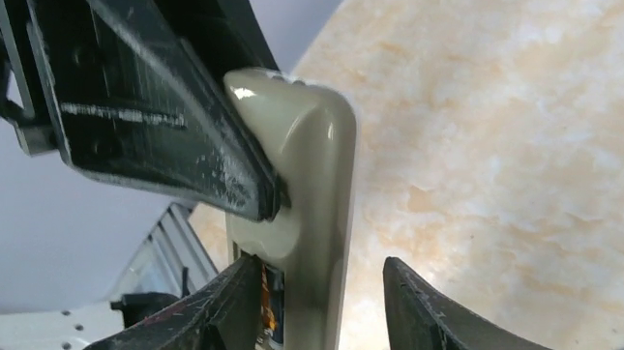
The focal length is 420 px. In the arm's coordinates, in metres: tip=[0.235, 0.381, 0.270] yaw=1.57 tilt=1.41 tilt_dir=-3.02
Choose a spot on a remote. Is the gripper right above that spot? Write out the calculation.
Remote: at (308, 166)
Where the gripper would land: (319, 266)
Error right in the picture ≈ 0.024 m (measured in the arm's xy plane; from this camera angle, the point appears left of the landing spot)
Error up in the picture ≈ 0.012 m
Picture right, in the arm's axes = (cos(yaw), sin(yaw)) = (cos(1.57), sin(1.57)) = (0.001, 1.000)
Picture up, in the arm's axes = (-sin(yaw), cos(yaw)) = (-1.000, 0.001)
Move = error right × picture right + error up × picture up = 0.024 × (0.001, 1.000) + 0.012 × (-1.000, 0.001) = (-0.012, 0.024) m
Target = tip + move = (0.235, 0.381) + (-0.012, 0.024) = (0.223, 0.405) m
Length of the move = √((-0.012)² + 0.024²) = 0.027 m
Lined up (within 0.02 m)? 0.027 ≥ 0.02, so no
